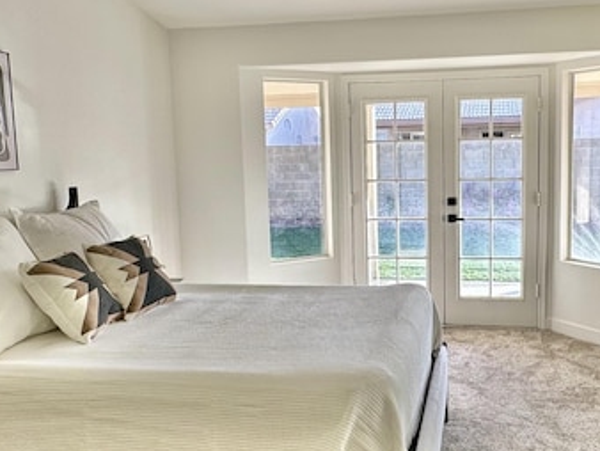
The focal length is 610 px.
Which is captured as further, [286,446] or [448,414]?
[448,414]

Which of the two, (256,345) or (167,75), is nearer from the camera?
(256,345)

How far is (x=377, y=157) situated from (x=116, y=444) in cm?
328

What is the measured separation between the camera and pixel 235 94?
15.1 feet

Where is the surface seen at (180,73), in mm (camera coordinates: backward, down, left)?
(-4705, -1142, 874)

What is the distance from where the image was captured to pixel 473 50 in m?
4.03

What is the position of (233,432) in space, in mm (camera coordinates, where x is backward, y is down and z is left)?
(-1862, 618, 190)

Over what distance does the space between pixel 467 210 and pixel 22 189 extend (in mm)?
3009

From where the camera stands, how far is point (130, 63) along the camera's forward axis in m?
4.20

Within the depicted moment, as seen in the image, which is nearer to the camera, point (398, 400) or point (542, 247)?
point (398, 400)

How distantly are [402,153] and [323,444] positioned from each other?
10.7 ft

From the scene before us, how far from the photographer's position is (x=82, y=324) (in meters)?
2.43

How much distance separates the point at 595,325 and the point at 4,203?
377cm

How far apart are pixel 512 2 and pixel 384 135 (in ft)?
4.58

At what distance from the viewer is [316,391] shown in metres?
1.82

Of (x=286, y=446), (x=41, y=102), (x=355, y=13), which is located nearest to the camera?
(x=286, y=446)

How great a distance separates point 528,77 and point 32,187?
3.34 meters

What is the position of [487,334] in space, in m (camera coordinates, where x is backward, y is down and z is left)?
(-4.47, 0.83, -1.43)

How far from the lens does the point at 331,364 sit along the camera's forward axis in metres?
1.96

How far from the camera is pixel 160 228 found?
4.60 meters

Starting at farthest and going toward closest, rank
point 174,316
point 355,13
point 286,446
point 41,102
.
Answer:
point 355,13 > point 41,102 > point 174,316 > point 286,446

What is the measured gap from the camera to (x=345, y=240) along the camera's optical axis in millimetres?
4917

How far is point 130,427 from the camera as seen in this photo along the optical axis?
1.96 m
